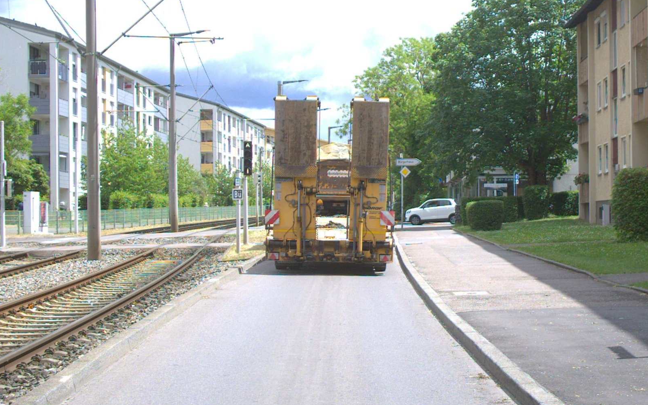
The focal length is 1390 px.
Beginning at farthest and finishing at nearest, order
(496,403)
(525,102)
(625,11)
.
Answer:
(525,102) > (625,11) > (496,403)

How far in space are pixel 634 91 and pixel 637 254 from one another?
27134 mm

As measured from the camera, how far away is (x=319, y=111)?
2694cm

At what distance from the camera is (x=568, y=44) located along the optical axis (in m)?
66.6

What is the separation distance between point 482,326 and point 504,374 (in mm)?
3377

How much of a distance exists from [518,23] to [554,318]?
54218 millimetres

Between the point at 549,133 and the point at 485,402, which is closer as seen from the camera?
the point at 485,402

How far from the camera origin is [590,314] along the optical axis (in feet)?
52.8

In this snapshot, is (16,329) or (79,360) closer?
(79,360)

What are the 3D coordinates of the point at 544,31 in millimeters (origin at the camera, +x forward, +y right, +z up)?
(67359, 10662, 8221)

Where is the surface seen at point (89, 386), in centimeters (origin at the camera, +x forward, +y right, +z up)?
(1061, -179, -140)

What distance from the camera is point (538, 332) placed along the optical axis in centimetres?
1440

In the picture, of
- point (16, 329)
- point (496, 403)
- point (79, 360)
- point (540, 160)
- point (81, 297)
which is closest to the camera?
point (496, 403)

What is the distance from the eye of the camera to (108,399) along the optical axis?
396 inches

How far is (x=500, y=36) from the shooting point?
231ft

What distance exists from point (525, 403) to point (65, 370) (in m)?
3.98

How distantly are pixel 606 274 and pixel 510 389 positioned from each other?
12.7 metres

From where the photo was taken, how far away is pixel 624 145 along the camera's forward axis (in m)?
57.3

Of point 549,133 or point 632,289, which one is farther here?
point 549,133

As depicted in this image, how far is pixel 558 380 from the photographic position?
1074 centimetres

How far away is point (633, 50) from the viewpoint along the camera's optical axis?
2140 inches

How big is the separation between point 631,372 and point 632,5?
149 feet

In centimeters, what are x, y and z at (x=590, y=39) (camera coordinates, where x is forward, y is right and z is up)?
(6565, 1256, 763)
